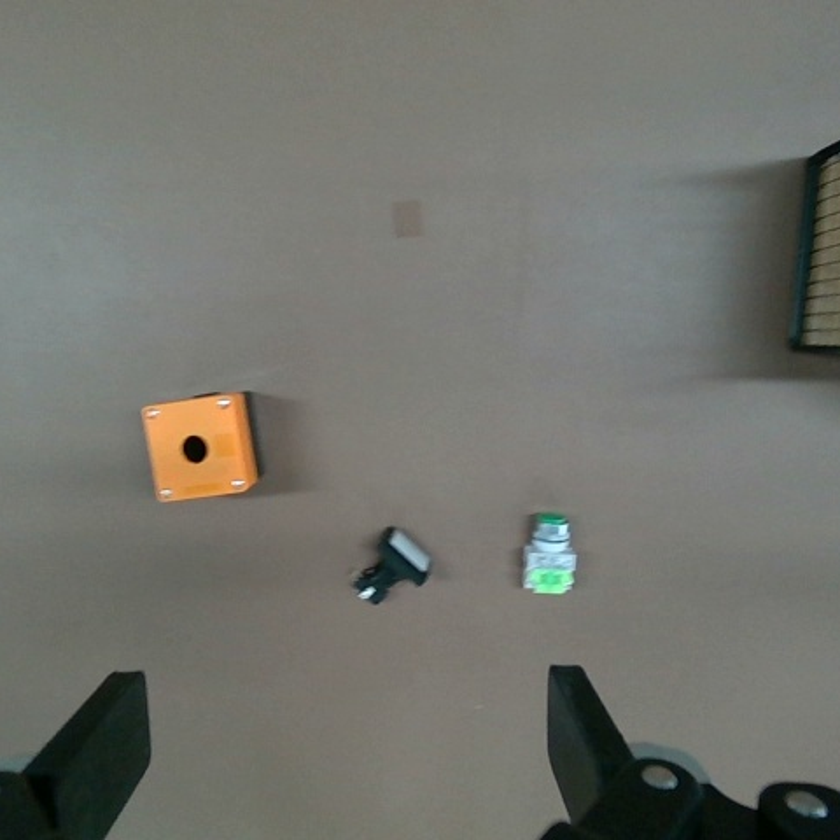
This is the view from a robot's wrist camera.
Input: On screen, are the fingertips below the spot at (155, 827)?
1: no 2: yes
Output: 1
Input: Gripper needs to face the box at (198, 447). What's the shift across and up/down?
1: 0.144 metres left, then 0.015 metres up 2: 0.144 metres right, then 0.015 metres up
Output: 1
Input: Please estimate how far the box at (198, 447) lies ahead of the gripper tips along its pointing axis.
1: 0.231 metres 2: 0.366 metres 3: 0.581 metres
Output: 2
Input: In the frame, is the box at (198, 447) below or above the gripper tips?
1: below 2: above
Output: 2
